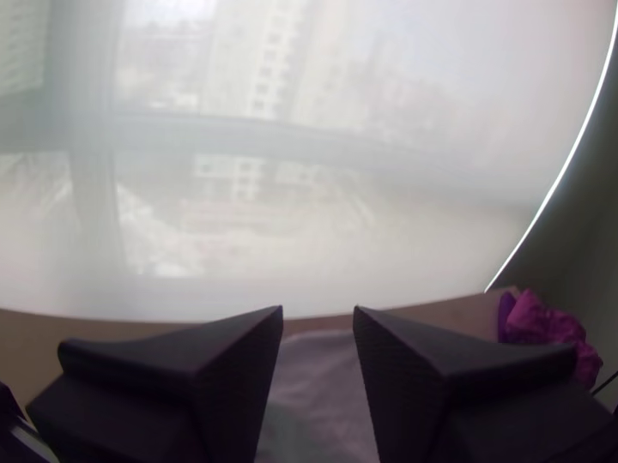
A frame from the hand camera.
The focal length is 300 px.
**Question:** From the camera, how far is the spot at column 229, row 36? Tell me briefly.
**Answer:** It's about 36.8 centimeters away.

**Question:** From this vantage point, how far off is the spot at column 439, row 309? Tell me briefly.
**Answer:** It's 53.9 centimeters away.

**Question:** Distance of the spot at column 487, row 138 from the lens? Tell me briefly.
**Answer:** Roughly 60.9 centimeters from the viewpoint.

**Question:** Estimate how far from the lens the spot at column 542, row 136 is. Tell me briefly.
**Answer:** The camera is 63.9 centimeters from the spot at column 542, row 136.

**Question:** Is the spot at column 95, row 222 set back farther from the camera than the spot at column 216, row 342? Write 1 for yes and 0 for no.
**Answer:** 1

**Question:** What is the direct line distance between the spot at column 229, row 36 and the spot at column 216, row 342? Tell me briefly.
**Answer:** I get 45.7 centimeters.

